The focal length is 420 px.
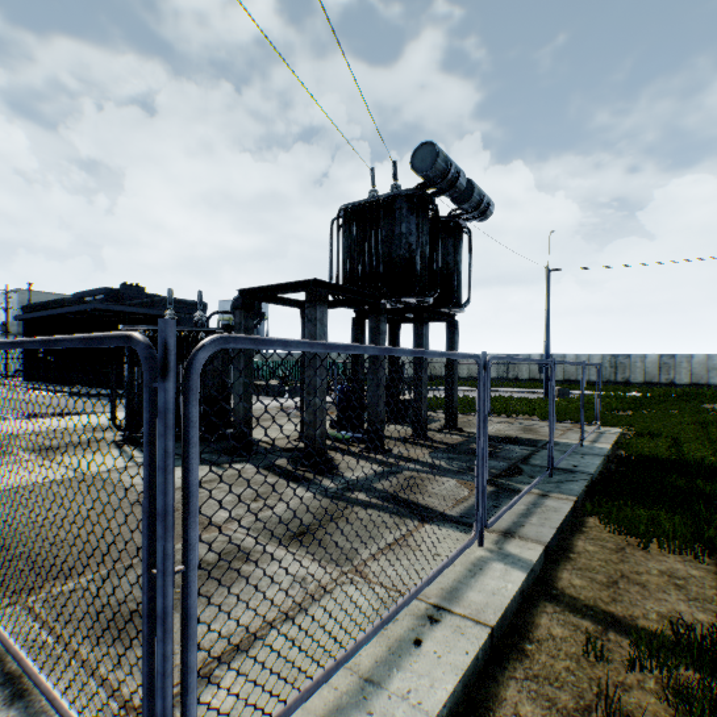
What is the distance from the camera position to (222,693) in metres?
2.55

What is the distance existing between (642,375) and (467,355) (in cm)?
4692

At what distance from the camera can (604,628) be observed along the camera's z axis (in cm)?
353

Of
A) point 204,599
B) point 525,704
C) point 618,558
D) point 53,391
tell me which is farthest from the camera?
point 53,391

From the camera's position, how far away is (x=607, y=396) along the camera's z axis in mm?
18980

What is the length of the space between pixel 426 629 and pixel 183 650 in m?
2.12

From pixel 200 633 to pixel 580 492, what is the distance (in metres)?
6.14

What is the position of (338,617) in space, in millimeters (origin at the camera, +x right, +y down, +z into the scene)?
(-163, 2097, 3345)

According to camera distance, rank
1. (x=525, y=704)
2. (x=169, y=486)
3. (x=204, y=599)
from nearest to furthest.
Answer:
1. (x=169, y=486)
2. (x=525, y=704)
3. (x=204, y=599)

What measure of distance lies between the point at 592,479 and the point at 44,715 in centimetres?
855

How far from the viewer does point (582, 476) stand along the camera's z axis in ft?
25.6

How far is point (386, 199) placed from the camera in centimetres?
1116

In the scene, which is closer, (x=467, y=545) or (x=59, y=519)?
(x=467, y=545)

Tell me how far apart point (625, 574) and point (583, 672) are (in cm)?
193

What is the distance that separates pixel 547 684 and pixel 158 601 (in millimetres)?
2785

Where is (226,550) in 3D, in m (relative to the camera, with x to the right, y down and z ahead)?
(-1.44, 2.10, 4.53)

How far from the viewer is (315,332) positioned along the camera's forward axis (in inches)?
314

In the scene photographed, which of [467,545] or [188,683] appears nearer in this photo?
[188,683]

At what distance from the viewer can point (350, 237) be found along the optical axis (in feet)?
37.9

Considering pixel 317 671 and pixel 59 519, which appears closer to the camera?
pixel 317 671

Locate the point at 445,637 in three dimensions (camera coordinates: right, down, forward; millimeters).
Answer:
(653, 2105, 3116)

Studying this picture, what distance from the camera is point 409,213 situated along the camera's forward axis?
11.2 m

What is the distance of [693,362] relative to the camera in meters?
40.0
